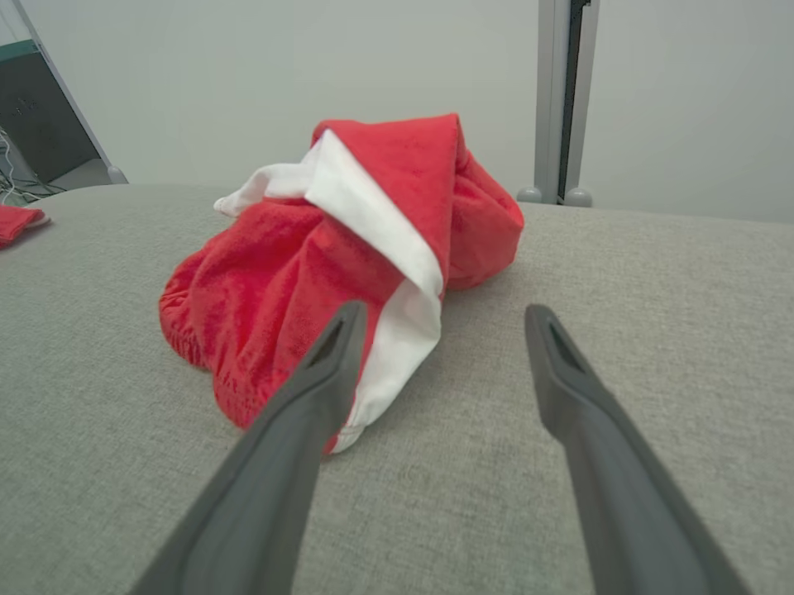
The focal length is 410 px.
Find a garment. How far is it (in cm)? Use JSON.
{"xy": [376, 224], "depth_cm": 12.0}
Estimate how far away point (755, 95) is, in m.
0.442
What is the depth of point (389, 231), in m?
0.120
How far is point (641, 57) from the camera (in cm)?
46.0
